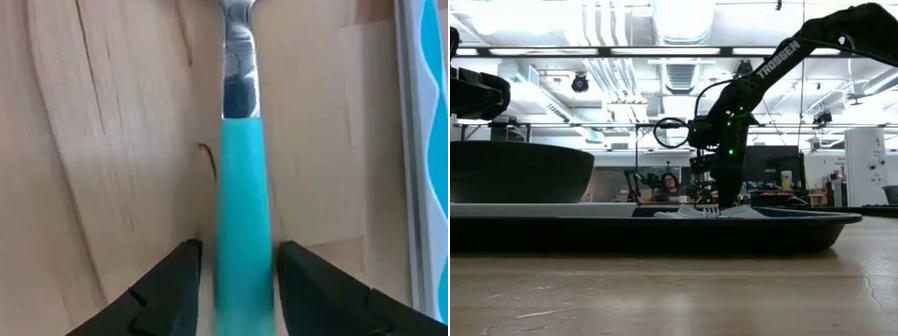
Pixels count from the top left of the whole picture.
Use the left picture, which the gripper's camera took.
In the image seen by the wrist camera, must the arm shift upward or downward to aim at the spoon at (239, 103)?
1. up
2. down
1

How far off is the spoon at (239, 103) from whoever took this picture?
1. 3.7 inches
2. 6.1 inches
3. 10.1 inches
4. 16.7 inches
1

